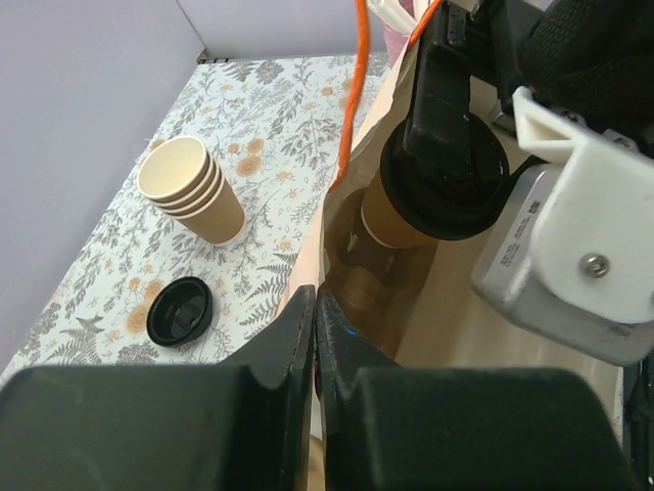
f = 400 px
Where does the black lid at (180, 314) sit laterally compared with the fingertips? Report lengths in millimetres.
left 171
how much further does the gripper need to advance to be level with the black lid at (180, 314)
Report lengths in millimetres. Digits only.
171
